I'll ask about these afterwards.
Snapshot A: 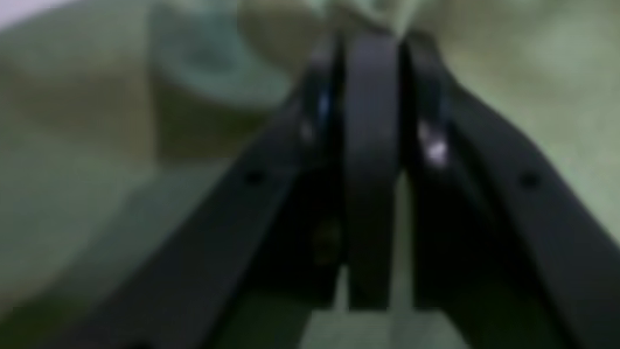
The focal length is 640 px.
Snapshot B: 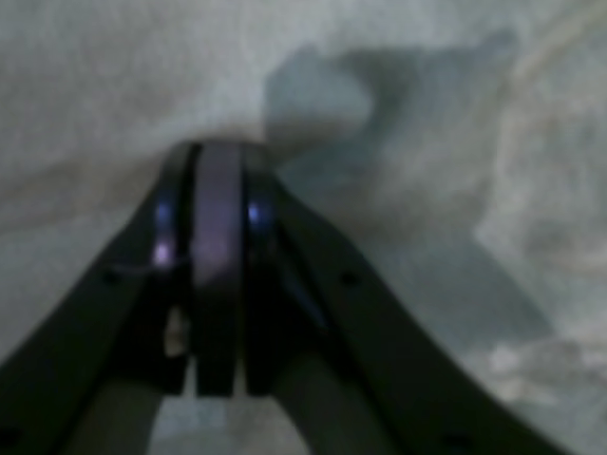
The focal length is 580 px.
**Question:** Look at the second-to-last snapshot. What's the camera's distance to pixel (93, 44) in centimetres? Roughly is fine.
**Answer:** 13

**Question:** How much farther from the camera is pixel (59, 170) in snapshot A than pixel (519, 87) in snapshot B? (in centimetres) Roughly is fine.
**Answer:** 3

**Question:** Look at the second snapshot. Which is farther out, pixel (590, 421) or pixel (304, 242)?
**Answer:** pixel (590, 421)

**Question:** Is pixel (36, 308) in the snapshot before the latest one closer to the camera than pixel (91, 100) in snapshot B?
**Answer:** no

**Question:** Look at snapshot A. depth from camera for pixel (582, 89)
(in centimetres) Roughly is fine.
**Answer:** 12

